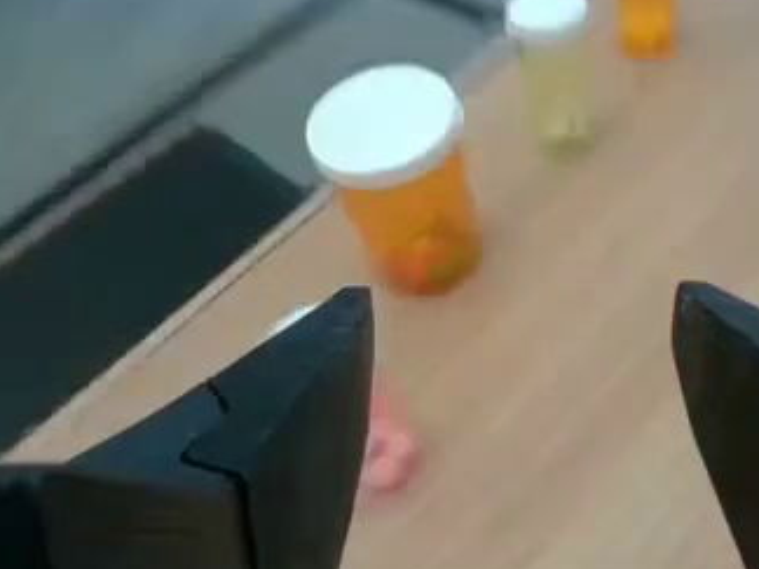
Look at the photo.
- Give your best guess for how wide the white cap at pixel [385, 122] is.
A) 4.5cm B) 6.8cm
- A
